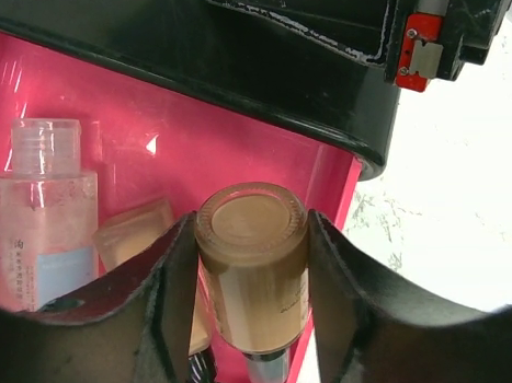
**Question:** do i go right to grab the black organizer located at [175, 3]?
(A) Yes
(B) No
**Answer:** B

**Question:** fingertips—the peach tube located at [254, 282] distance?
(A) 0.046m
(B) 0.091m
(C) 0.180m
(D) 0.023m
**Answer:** D

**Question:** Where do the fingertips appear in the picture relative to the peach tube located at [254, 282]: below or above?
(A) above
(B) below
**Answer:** A

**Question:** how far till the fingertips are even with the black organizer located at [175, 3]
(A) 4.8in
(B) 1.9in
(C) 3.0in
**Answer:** C

